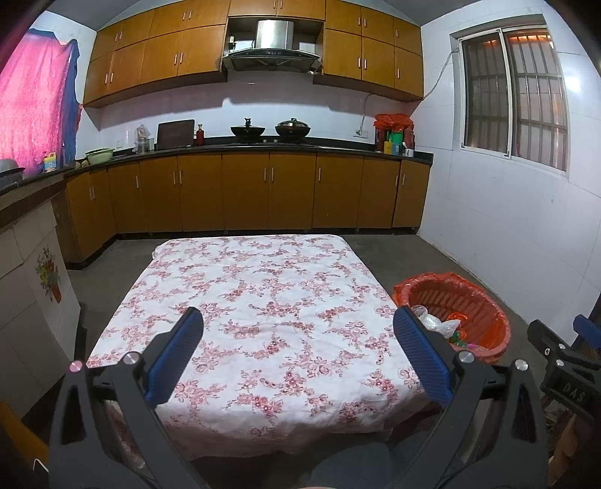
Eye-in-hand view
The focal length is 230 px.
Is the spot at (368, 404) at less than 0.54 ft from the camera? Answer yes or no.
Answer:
No
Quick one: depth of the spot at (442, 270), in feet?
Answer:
5.1 ft
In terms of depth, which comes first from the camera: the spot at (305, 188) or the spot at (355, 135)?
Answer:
The spot at (305, 188)
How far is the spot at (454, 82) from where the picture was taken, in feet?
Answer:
4.4 ft
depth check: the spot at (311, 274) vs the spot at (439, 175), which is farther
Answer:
The spot at (439, 175)
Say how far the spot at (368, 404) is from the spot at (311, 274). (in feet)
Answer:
1.1 ft
